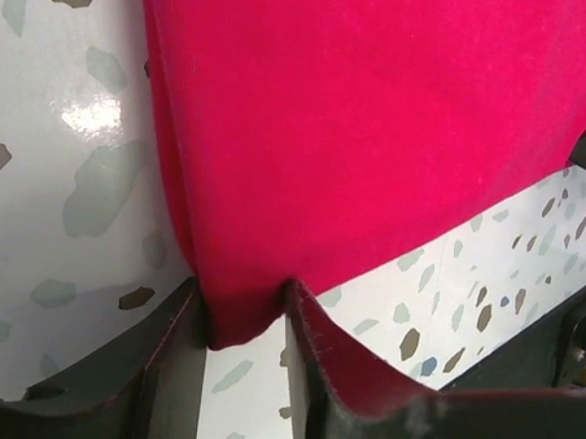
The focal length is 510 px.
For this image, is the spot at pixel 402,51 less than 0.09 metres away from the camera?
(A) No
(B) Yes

(A) No

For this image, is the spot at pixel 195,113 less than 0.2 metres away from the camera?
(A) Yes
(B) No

(A) Yes

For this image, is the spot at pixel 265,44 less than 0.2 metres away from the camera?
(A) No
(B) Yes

(B) Yes

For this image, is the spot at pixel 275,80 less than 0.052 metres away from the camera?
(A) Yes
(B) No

(B) No

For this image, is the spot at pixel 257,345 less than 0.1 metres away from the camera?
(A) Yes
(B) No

(B) No

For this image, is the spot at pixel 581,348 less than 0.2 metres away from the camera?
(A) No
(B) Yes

(A) No

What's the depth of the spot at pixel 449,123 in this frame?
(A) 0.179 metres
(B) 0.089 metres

(A) 0.179 metres

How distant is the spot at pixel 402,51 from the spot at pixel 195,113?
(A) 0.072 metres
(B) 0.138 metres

(A) 0.072 metres

